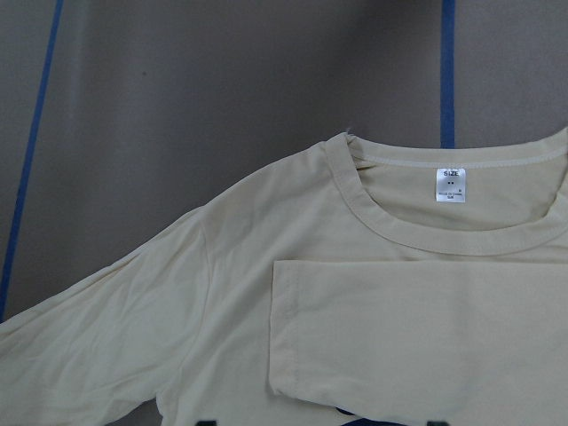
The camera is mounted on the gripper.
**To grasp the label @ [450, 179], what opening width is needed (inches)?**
0.8

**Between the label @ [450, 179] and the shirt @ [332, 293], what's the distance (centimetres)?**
12.3

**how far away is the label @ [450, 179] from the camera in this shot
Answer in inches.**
12.1

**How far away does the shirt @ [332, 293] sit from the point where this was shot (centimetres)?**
31.1

